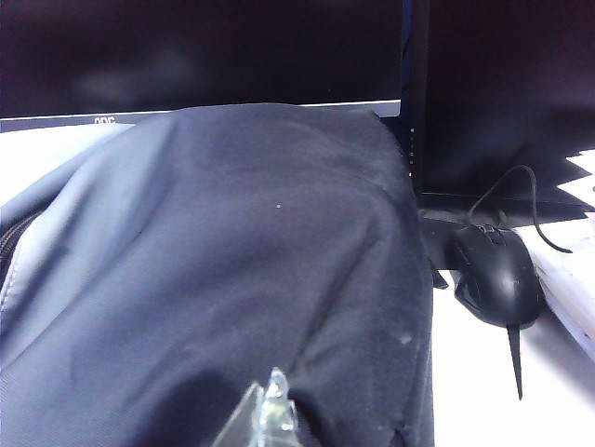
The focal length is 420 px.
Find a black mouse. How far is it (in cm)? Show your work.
Pixel: (498, 288)
Edge pixels: (479, 317), (542, 296)
Size in pixels = √((542 − 479)² + (317 − 296)²) = 66 px
Real size ≈ 6.1 cm
Distance = focal length × real size / size in pixels = 420 × 6.1 / 66 = 38.8 cm
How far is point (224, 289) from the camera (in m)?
0.16
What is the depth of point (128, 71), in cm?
44.2
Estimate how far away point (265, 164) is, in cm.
21.1
